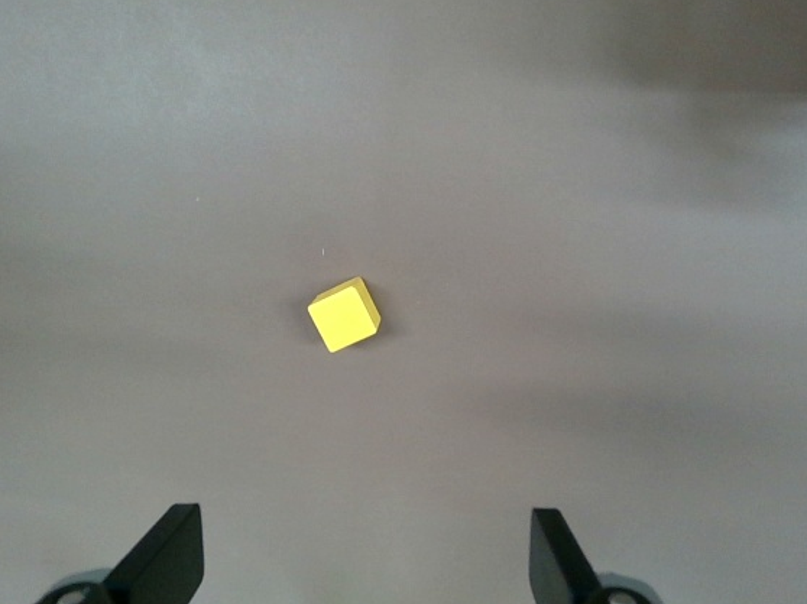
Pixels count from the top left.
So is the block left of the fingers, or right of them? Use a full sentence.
Compared with the jaws, the block is off to the left.
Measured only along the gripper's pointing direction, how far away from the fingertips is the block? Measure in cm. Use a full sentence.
Along the gripper's pointing direction, the block lies ahead of the fingertips by 35.7 centimeters.
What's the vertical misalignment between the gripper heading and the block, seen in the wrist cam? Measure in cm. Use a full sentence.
The gripper-frame vertical offset from the gripper line to the block comes out to 2.1 centimeters up.
